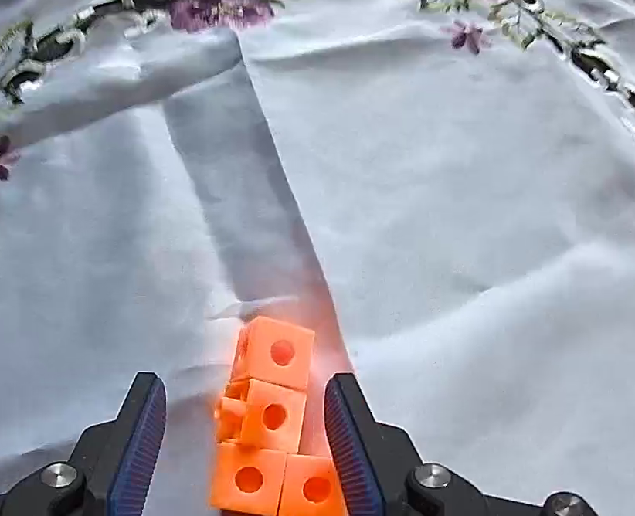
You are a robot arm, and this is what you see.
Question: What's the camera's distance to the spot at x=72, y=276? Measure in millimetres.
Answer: 171 mm

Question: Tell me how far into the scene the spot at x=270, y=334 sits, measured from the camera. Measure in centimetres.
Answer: 14.4 cm

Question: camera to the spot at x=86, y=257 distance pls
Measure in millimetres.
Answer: 175 mm

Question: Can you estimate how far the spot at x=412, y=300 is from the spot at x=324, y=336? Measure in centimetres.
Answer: 3.6 cm

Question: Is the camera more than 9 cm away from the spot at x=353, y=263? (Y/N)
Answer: Y

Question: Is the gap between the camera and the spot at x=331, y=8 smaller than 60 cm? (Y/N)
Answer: Y

